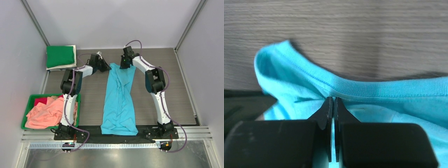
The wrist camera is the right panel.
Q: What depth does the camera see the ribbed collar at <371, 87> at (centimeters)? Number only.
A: 13.2
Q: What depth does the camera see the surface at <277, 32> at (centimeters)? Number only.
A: 15.2
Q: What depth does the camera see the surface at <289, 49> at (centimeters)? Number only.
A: 14.9
